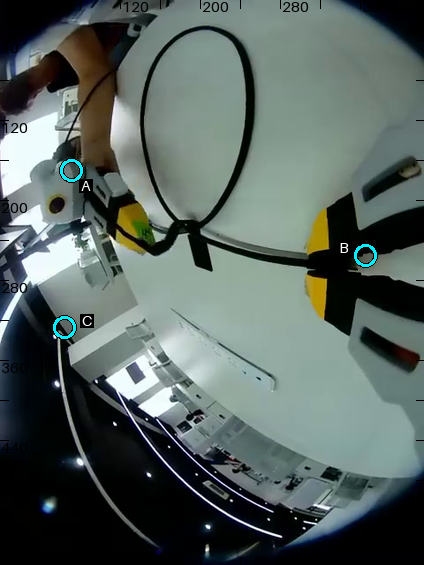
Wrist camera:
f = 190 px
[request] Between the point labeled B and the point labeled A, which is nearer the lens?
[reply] point labeled B
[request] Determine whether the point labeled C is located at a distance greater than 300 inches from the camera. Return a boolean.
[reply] false
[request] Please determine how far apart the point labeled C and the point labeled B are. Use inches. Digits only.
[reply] 231.4
